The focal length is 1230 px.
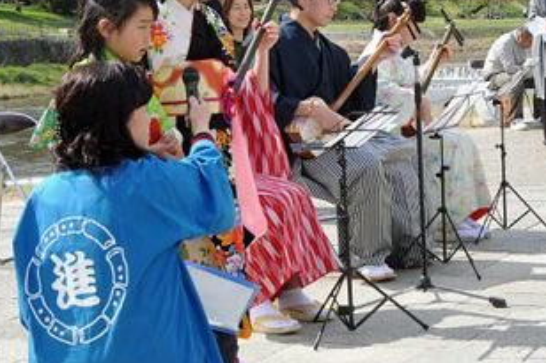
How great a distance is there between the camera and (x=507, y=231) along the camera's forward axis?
7.96 m

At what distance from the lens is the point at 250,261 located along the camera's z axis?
5430mm

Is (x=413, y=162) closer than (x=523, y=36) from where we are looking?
Yes

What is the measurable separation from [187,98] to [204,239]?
539 millimetres

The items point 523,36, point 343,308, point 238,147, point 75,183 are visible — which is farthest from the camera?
point 523,36

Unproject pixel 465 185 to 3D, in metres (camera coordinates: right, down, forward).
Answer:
(1.18, 0.02, 7.45)

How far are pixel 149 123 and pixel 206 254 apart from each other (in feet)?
2.06

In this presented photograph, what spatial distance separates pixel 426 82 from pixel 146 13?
2.36 metres

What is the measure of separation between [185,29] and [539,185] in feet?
18.3

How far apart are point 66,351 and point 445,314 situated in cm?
239

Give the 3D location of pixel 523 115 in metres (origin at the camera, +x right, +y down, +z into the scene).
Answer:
(3.12, -0.82, 15.10)

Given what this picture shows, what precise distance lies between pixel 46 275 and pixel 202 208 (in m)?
0.52

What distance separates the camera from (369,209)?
6.38 m

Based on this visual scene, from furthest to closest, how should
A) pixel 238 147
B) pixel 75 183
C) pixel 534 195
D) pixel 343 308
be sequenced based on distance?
pixel 534 195 → pixel 343 308 → pixel 238 147 → pixel 75 183

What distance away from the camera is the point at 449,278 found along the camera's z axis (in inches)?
260

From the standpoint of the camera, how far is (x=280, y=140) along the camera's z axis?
5.84 meters

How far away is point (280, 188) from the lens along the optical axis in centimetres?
548

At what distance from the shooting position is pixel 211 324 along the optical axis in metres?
4.31

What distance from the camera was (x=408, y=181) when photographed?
22.4 ft

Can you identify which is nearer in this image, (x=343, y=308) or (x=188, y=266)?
(x=188, y=266)

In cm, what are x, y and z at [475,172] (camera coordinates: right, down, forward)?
(126, -5, 754)

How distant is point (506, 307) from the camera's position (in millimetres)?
5790

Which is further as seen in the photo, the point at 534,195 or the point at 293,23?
the point at 534,195
